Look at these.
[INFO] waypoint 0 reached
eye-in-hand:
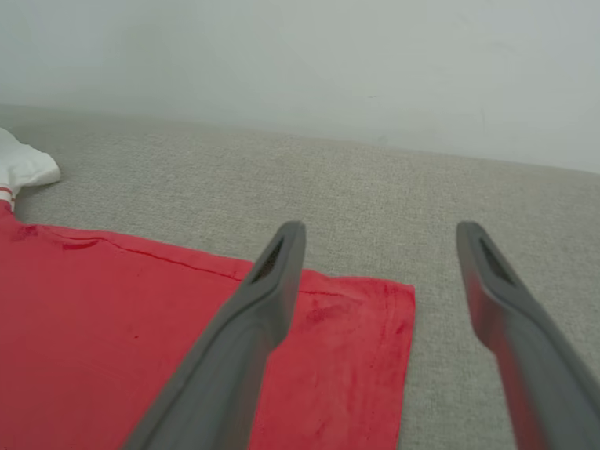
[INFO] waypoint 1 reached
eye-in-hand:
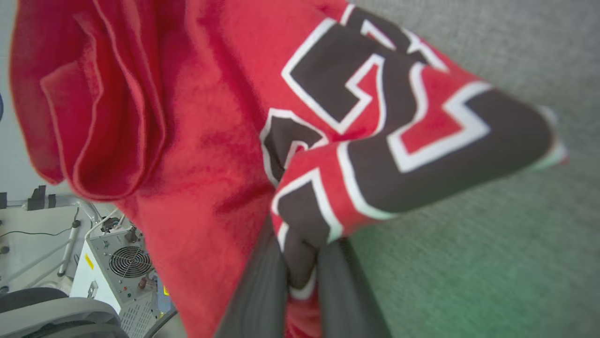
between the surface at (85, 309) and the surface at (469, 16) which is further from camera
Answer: The surface at (85, 309)
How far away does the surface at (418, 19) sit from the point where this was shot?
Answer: 73 millimetres
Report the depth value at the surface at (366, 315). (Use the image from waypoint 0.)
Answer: 217 millimetres
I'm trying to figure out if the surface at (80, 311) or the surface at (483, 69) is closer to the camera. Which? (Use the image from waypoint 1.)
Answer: The surface at (483, 69)
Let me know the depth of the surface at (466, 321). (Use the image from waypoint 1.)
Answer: 73 millimetres
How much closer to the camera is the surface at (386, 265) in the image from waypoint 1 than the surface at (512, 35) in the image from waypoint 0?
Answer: 344 millimetres
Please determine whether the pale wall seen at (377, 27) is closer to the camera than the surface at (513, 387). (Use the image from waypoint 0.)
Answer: Nope
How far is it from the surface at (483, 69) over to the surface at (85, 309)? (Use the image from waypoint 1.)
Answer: 393 millimetres
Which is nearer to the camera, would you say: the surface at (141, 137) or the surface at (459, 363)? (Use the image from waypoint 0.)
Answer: The surface at (459, 363)
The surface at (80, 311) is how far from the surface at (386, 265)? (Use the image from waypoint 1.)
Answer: 340 millimetres
